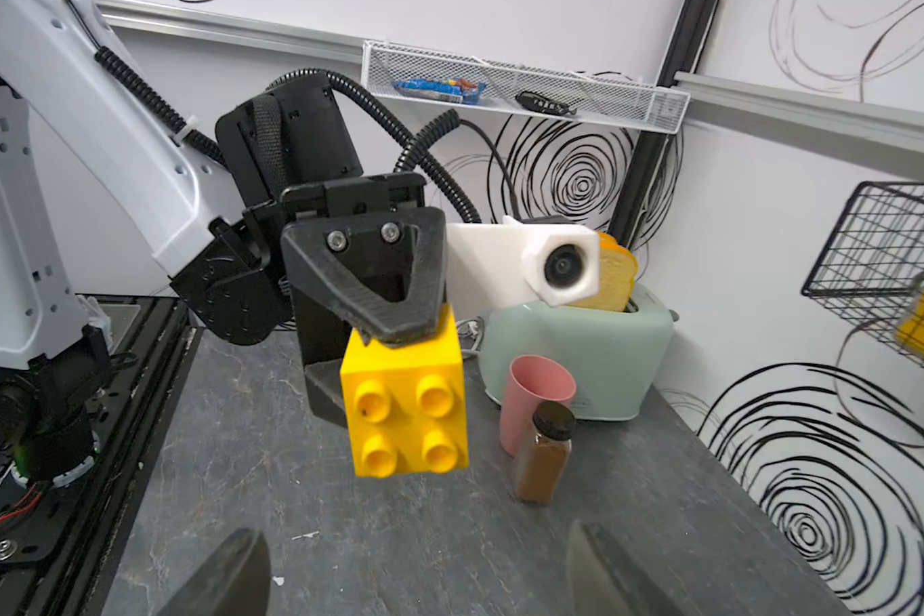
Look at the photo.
Going left to right through the image, is the mint green toaster the first of the yellow brick @ <406, 405> and the mint green toaster you would count?
no
If every pixel's x is replaced by image width minus x, does the mint green toaster then sit to the right or left of the yellow brick @ <406, 405>?
left
To touch the yellow brick @ <406, 405>, would the camera have to travel farther than the mint green toaster is from it?
no
